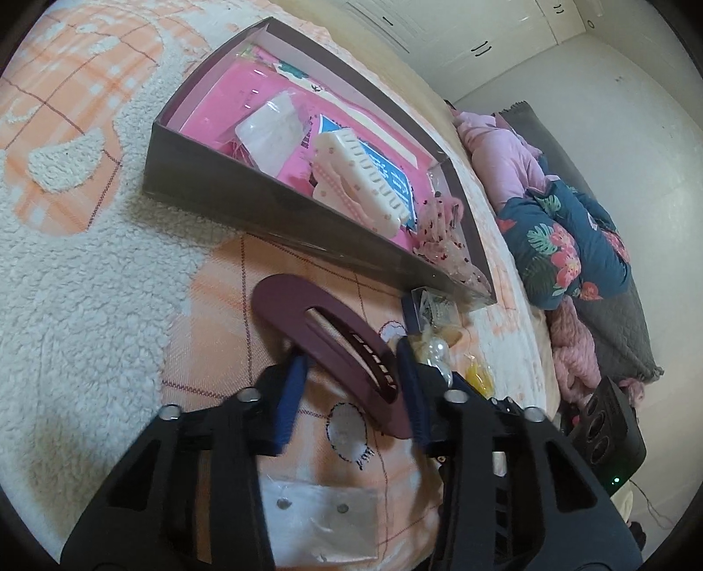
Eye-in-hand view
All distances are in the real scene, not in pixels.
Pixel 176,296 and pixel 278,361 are 5.0cm apart.
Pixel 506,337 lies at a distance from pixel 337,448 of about 32.7cm.
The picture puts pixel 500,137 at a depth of 78.0cm.
